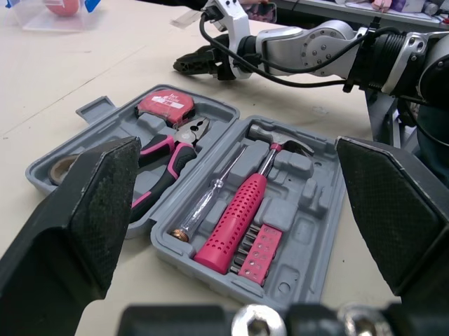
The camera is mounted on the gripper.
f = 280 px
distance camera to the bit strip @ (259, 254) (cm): 19
